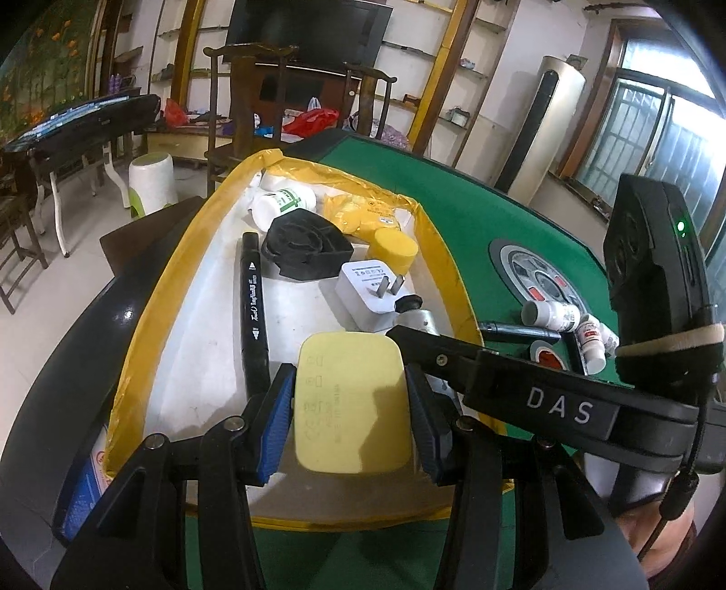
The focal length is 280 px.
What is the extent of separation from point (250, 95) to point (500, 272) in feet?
3.383

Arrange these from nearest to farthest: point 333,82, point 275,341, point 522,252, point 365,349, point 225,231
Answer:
point 365,349, point 275,341, point 225,231, point 522,252, point 333,82

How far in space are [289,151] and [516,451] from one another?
19.35 inches

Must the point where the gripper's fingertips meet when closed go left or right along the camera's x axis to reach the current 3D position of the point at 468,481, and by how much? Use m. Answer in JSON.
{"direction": "right", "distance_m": 0.029}

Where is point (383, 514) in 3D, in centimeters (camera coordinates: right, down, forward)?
(1.7, 10.6, 10.8)

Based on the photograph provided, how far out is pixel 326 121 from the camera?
5.684 feet

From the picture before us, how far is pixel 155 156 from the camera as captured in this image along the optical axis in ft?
3.784

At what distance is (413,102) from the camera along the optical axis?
1.716 meters

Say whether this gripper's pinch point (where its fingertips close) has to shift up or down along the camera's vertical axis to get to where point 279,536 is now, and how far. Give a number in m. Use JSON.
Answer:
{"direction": "down", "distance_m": 0.075}

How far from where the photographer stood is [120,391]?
0.254 feet

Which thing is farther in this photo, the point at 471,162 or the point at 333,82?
the point at 471,162

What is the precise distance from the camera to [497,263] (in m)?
0.332

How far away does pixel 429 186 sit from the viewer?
47.0cm

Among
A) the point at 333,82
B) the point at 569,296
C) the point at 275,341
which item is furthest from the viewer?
the point at 333,82

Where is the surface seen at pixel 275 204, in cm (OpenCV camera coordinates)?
(-5.9, -7.6, 21.0)

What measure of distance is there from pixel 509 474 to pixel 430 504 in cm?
8.0

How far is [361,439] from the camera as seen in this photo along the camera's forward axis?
93 millimetres

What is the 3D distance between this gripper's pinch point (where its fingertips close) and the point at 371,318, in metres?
0.053

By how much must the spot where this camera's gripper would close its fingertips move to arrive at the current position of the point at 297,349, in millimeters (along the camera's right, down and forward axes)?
(-31, -5, 35)

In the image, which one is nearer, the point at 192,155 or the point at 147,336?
the point at 147,336

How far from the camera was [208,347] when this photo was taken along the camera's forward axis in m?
0.145

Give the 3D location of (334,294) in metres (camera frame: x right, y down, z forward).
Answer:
(-0.011, -0.004, 0.205)

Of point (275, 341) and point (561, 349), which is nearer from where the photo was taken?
point (275, 341)

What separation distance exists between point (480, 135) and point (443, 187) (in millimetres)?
1922

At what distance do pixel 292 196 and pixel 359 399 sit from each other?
18.2cm

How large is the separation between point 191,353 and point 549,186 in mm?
2370

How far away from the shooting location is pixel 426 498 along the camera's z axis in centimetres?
11.8
